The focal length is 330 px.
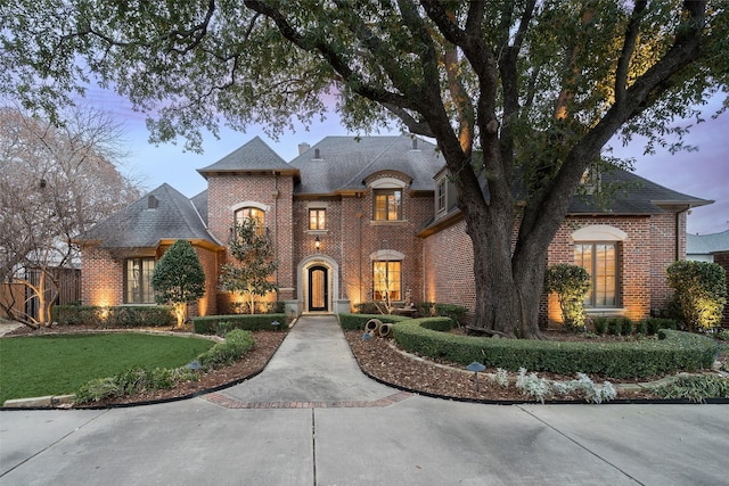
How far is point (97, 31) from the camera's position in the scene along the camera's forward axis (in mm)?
6688

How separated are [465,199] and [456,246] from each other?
3760 millimetres

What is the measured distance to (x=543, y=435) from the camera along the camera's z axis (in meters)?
3.72

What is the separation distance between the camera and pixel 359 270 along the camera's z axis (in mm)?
14438

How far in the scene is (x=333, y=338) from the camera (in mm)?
9500

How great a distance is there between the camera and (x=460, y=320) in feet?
32.6

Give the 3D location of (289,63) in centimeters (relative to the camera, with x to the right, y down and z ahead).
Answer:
(-209, -505, 913)

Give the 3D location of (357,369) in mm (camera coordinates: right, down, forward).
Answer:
(-147, 2504, 6449)

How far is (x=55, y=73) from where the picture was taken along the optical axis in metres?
6.67

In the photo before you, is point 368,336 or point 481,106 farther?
point 368,336

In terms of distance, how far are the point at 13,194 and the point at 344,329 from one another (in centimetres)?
1136

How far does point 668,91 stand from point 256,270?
12.9 meters

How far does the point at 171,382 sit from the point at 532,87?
9.70 m

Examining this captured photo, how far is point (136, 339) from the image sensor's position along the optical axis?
9.63m

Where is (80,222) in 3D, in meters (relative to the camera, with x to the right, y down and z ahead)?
(-10.05, -0.73, 11.52)

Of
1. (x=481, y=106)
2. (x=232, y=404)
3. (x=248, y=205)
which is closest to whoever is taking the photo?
(x=232, y=404)

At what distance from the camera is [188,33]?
22.2 ft

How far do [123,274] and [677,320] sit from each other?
60.9 ft

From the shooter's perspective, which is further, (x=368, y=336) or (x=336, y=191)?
(x=336, y=191)

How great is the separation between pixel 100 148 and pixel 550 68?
15891 millimetres

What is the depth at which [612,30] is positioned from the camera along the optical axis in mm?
6219

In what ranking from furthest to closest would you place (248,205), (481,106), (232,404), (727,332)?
(248,205) → (727,332) → (481,106) → (232,404)
